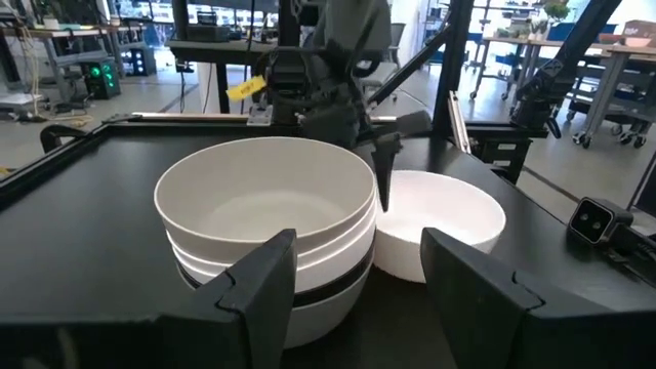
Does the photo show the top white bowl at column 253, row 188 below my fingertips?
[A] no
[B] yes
[A]

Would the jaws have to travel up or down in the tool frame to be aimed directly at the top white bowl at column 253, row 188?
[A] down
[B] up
[A]

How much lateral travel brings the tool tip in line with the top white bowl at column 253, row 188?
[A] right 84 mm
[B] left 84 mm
[B]

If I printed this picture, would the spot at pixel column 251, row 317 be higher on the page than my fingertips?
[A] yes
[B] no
[B]

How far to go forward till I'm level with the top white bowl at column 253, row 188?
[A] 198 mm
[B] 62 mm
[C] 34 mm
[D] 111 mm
[A]

